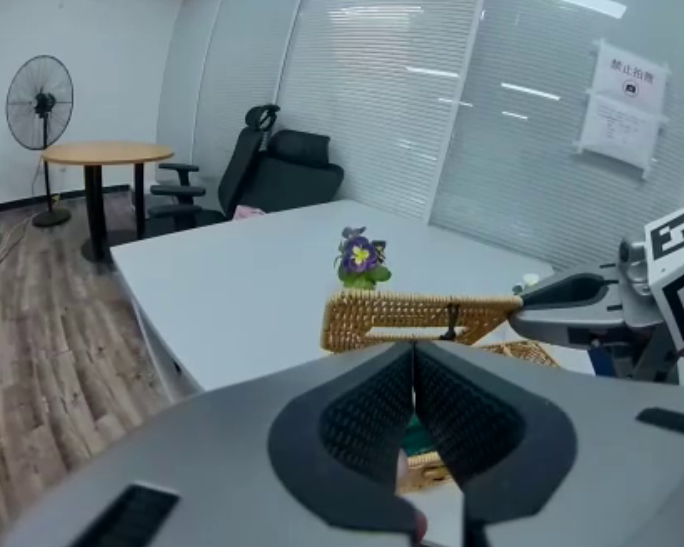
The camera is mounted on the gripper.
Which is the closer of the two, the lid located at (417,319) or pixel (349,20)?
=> lid located at (417,319)
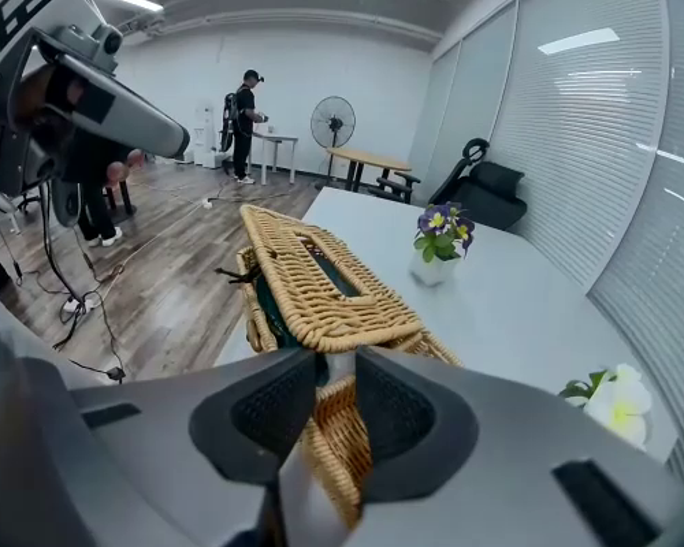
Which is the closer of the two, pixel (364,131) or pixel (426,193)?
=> pixel (426,193)
